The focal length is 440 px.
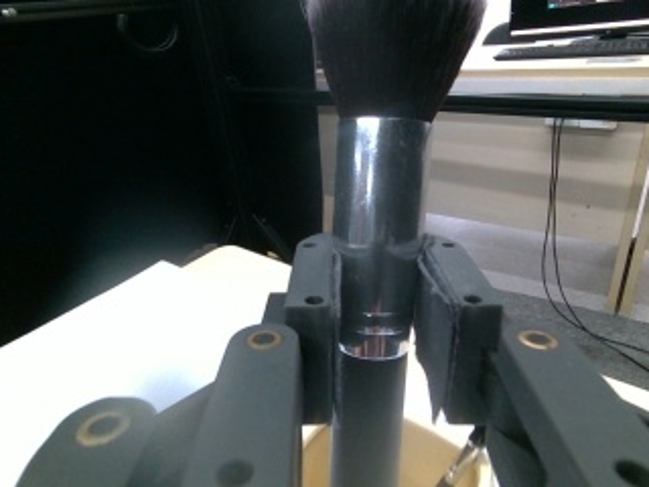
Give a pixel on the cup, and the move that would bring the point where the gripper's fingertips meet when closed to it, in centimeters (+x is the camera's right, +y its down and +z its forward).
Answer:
(426, 449), offset (3.3, 8.3, 8.0)

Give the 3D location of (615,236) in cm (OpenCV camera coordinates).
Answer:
(82.0, -2.0, 120.8)

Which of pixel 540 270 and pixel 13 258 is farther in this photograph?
pixel 540 270

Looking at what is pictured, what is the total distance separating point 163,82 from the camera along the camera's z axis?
1.347 meters

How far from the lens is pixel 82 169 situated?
47.20 inches

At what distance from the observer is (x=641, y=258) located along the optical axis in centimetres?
119.0

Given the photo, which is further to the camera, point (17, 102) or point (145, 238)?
point (145, 238)

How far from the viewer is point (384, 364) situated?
0.294 ft

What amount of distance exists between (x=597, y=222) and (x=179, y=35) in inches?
53.21

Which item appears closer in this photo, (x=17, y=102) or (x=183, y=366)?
(x=183, y=366)

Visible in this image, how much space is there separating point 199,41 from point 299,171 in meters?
0.493

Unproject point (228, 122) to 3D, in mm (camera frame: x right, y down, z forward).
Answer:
(-308, -388, 1422)

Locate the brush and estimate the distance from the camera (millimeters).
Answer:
(376, 226), 79 millimeters

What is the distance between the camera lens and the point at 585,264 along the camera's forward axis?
52.32 inches

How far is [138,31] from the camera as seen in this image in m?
1.257

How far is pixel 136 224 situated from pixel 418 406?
1223 millimetres

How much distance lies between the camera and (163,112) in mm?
1363

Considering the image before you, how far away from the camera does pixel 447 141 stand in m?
1.365

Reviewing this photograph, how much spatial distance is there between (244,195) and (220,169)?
0.120 metres
